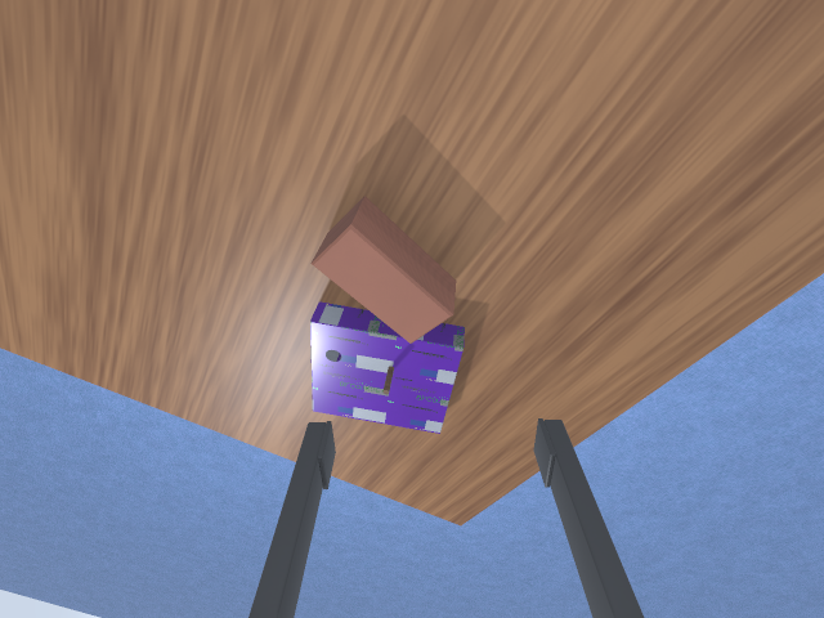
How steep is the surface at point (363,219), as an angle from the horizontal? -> 90 degrees
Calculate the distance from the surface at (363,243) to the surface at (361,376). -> 12.2 centimetres
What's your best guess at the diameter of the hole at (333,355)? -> 1.2 centimetres
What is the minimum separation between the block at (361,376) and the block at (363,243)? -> 1.0 centimetres
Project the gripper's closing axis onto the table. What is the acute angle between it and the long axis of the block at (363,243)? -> 46 degrees
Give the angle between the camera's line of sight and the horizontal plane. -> 51 degrees
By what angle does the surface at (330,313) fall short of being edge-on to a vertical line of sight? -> 0 degrees
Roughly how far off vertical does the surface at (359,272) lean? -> 90 degrees
